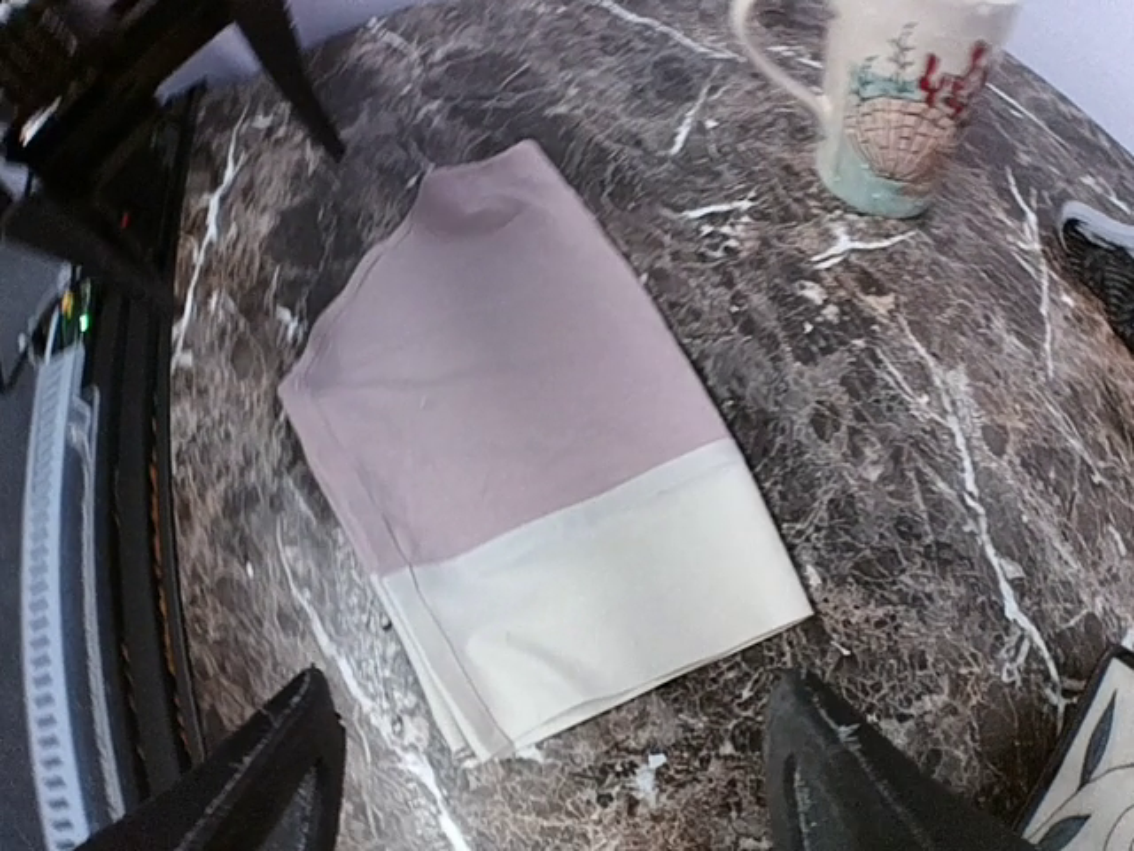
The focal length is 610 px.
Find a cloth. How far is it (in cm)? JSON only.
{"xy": [525, 460], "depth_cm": 24.5}
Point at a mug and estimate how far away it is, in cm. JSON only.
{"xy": [908, 66], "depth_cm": 19.9}
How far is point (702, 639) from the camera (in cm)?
19.8
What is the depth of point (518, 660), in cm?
20.6
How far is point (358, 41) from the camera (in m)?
0.472
